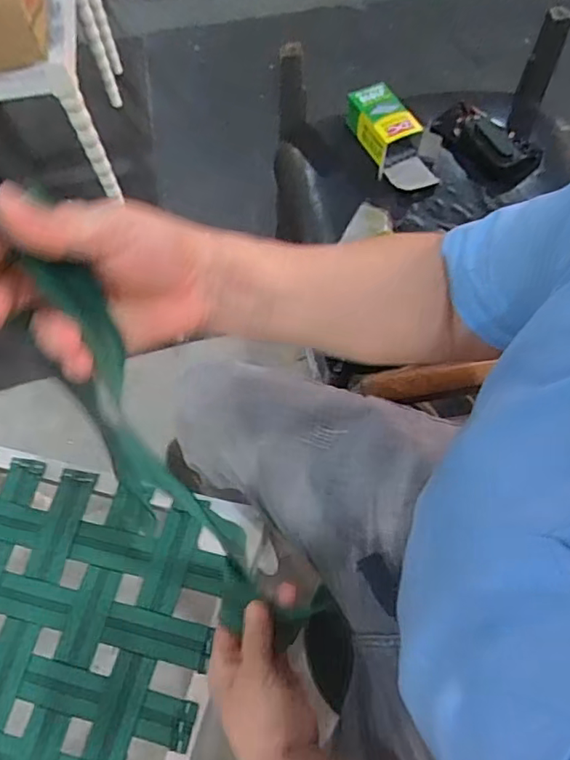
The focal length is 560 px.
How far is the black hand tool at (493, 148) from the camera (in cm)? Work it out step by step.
Edges: (446, 110), (523, 180)
Physical size parallel to the image plane: about 16.1 cm
Size in the image = sqrt((523 - 446)^2 + (180 - 110)^2) = 104 px
Depth = focal length * physical size / size in the image = 560 * 16.1 / 104 = 86.7 cm
